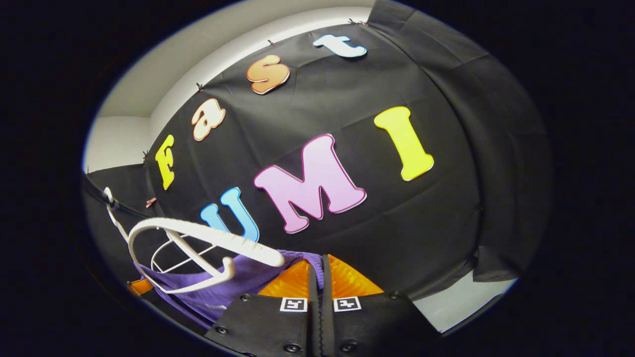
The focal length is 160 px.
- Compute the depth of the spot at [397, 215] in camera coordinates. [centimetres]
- 51.2 centimetres
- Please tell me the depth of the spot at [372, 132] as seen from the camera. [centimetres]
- 49.3 centimetres
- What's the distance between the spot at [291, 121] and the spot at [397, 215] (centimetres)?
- 54.0 centimetres
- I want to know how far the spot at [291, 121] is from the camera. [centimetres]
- 52.6 centimetres
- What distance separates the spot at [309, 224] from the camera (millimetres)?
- 544 millimetres
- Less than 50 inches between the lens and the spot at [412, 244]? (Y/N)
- Y
